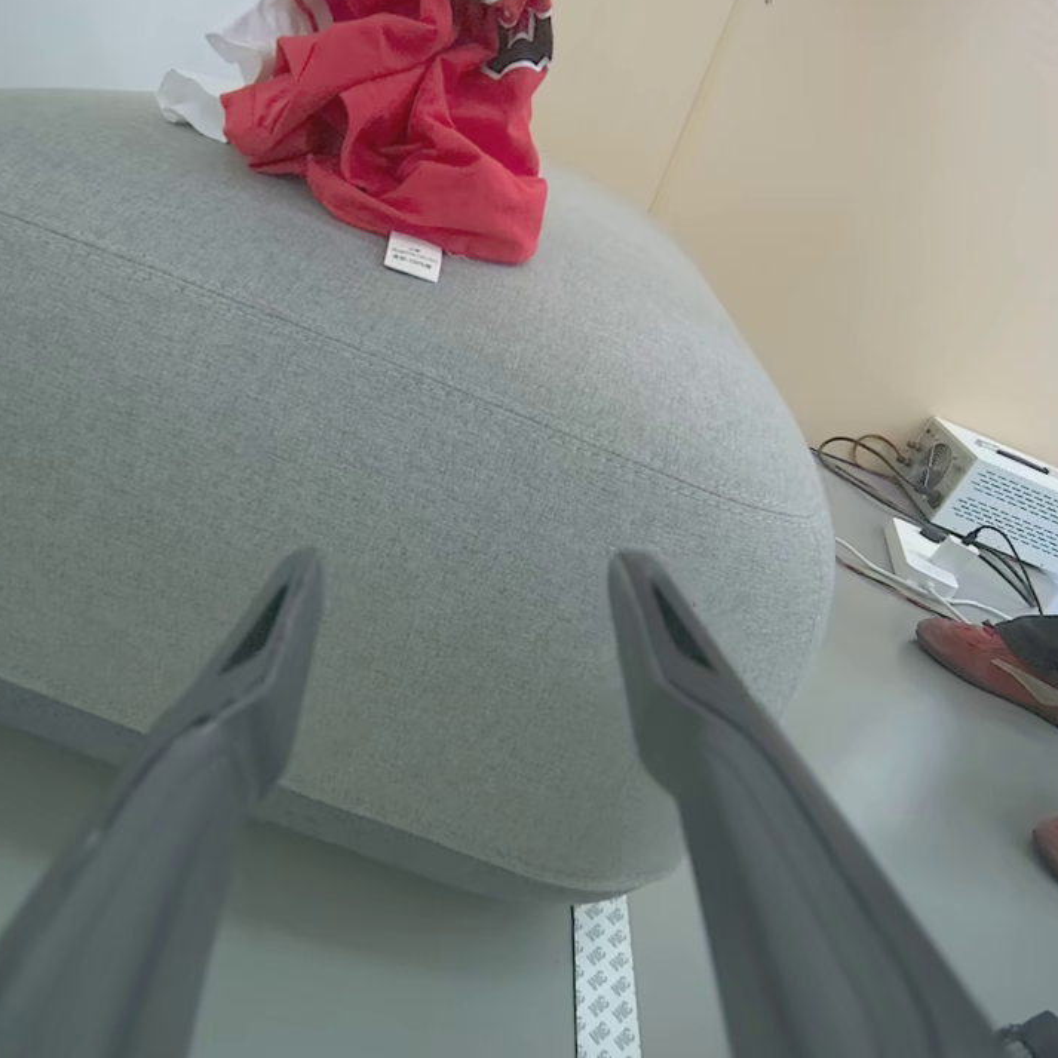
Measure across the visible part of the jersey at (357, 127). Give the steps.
Actual size ≈ 17.5 cm
Endpoints: (190, 127), (530, 127)
Size in the image = 530 - 190 = 340 px
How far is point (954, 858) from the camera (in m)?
0.637
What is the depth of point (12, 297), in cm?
28.0
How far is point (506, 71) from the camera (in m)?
0.345
